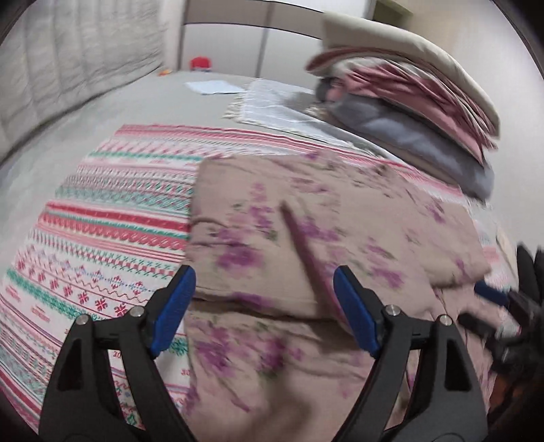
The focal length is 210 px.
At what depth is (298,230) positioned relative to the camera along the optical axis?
8.04 inches

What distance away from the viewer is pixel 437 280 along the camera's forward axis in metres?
0.205

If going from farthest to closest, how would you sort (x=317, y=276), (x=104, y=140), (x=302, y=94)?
(x=302, y=94) → (x=104, y=140) → (x=317, y=276)

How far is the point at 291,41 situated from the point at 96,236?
5.998ft

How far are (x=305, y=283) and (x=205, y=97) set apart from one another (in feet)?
2.399

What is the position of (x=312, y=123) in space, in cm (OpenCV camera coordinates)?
(14.7, -30.1, 60.1)

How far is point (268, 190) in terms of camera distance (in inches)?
10.07

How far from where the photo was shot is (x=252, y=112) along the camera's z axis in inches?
23.18

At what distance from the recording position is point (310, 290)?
0.166 m

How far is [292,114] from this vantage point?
0.629 meters

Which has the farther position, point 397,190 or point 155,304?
point 397,190

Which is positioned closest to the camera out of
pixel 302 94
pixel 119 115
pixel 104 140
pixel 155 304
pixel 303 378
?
pixel 155 304

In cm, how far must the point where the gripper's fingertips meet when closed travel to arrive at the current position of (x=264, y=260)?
4.9

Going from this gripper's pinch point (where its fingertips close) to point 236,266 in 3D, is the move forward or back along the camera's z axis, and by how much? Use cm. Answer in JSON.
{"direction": "forward", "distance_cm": 4.2}

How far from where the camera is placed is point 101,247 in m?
0.200

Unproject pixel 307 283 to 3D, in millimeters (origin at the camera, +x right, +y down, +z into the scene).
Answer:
(35, 54, 170)

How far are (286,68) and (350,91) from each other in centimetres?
127.8

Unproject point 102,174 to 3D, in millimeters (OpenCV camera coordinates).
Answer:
(-289, -80, 285)

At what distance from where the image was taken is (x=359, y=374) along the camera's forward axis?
13.3cm

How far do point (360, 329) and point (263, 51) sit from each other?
6.169 ft

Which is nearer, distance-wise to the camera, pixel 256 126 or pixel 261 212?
pixel 261 212

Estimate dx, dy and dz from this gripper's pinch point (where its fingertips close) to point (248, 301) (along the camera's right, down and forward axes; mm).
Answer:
(-13, 29, 24)

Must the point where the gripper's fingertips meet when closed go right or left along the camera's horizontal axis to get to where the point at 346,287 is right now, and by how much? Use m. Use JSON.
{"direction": "right", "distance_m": 0.041}

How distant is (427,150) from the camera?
532mm

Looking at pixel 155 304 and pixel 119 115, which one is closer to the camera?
pixel 155 304

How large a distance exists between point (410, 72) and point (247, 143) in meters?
0.570

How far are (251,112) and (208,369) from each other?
2.115 feet
